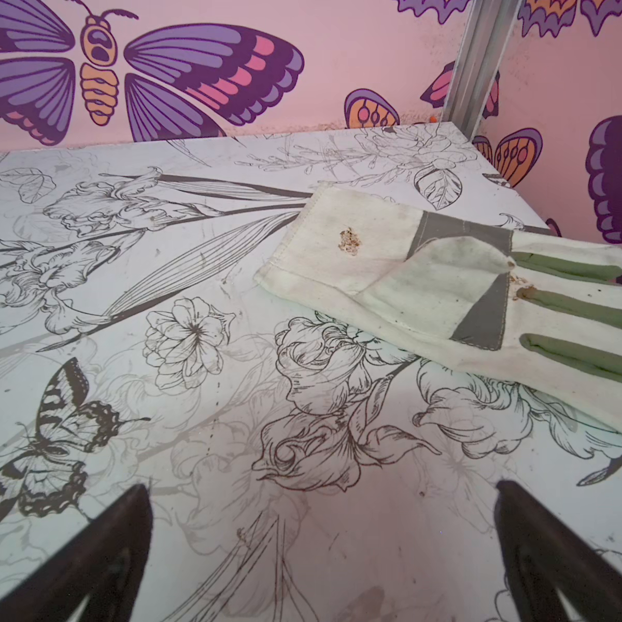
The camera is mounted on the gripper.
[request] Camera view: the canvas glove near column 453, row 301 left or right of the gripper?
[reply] That's right.
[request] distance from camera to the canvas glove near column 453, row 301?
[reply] Maybe 201 mm.
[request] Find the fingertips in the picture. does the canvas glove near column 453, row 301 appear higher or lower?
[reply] The canvas glove near column 453, row 301 is higher in the picture.
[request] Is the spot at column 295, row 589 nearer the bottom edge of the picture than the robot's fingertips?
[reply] Yes.
